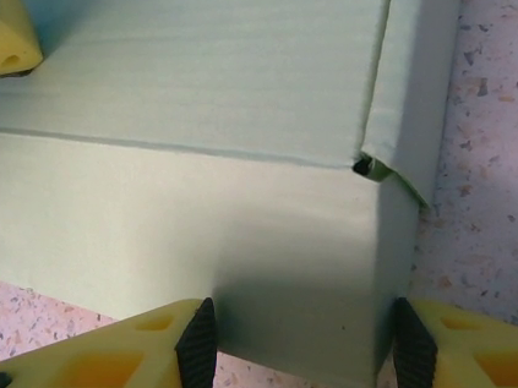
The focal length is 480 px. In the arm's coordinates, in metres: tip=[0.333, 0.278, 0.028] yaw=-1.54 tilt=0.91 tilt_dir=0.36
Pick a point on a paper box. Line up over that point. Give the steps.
Paper box: pixel (223, 134)
Where the gripper would land: (304, 323)
Offset right in the picture ≈ -0.010 m
Offset up in the picture ≈ 0.035 m
Picture right, in the arm's axes = (cos(yaw), sin(yaw)) = (cos(-1.54), sin(-1.54)) = (0.031, -1.000)
Picture up, in the arm's axes = (-sin(yaw), cos(yaw)) = (1.000, 0.031)
Move = offset right × picture right + offset up × picture up = -0.010 × (0.031, -1.000) + 0.035 × (1.000, 0.031) = (0.035, 0.011) m
Goal = tip + move = (0.333, 0.278) + (0.035, 0.011) = (0.368, 0.289) m
Distance to move = √(0.035² + 0.011²) = 0.037 m
Lined up before the move (within 0.02 m)? 0.037 ≥ 0.02, so no
